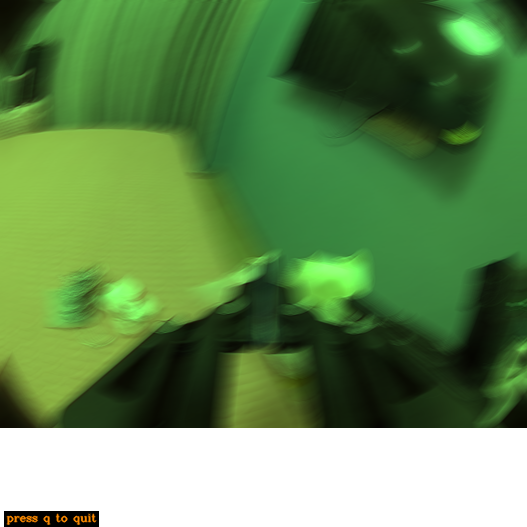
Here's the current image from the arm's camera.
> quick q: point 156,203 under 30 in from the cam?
yes
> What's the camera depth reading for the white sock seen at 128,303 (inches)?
10.4 in
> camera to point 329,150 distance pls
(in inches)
31.4 in
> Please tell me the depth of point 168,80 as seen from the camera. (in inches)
42.9 in
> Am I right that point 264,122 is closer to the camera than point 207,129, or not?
yes
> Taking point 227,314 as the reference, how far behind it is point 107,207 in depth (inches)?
13.9 in
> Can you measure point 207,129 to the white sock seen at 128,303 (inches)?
61.0 in
